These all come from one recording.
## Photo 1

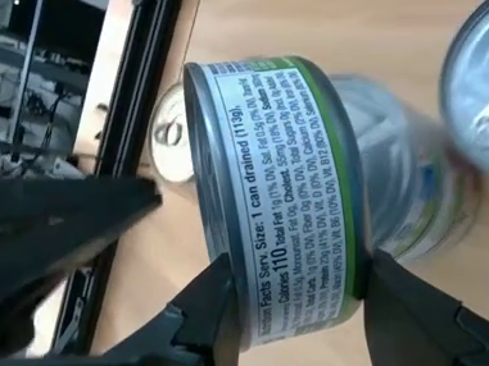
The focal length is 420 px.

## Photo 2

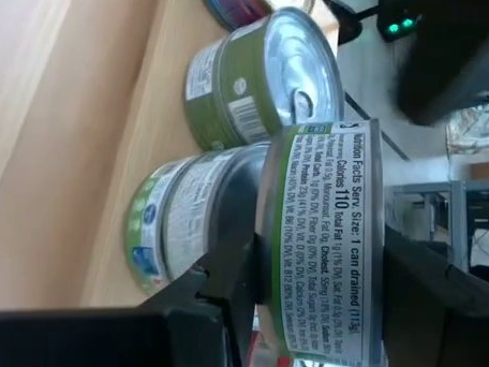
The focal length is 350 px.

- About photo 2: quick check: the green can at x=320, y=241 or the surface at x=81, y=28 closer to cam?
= green can at x=320, y=241
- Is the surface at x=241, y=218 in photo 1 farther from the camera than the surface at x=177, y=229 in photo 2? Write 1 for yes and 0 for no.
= 0
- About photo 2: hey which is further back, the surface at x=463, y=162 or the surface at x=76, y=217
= surface at x=463, y=162
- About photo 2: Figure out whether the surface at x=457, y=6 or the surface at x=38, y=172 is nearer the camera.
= surface at x=457, y=6
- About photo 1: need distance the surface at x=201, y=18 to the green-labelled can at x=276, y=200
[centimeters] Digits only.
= 35.6
